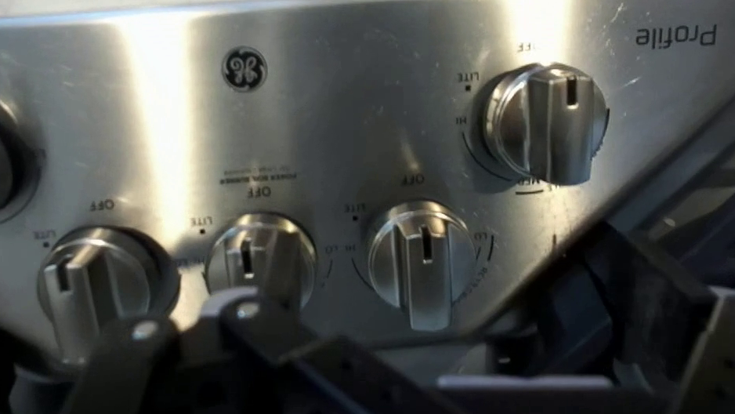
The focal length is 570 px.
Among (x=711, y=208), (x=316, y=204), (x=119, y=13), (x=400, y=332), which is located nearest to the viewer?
(x=119, y=13)

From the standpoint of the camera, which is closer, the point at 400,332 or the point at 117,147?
the point at 117,147

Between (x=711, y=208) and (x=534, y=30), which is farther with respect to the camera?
(x=711, y=208)

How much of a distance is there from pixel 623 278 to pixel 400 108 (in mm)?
102

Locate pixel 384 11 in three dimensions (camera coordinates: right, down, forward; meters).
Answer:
(0.006, -0.072, 0.209)

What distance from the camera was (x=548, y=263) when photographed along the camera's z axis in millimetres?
250

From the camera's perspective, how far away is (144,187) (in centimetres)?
22.0

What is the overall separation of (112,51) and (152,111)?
0.03m

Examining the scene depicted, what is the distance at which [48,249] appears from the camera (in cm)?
22.4

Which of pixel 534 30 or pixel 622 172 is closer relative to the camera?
pixel 534 30

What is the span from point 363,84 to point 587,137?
0.266 feet

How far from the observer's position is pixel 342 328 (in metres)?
0.25

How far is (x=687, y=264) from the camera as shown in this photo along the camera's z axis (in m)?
0.22

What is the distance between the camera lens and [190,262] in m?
0.23

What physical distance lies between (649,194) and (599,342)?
0.250ft

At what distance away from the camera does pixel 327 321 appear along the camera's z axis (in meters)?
0.25

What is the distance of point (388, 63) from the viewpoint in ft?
0.70

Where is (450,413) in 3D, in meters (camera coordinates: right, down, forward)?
(0.011, 0.028, 0.079)

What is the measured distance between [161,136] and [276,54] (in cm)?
5.4

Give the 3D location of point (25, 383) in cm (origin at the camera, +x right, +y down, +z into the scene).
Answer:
(-16.3, 8.4, 27.1)

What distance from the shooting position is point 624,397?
9.6 cm

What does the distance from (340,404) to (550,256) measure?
0.18 m

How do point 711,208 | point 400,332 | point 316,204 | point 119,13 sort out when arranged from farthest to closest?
point 711,208, point 400,332, point 316,204, point 119,13
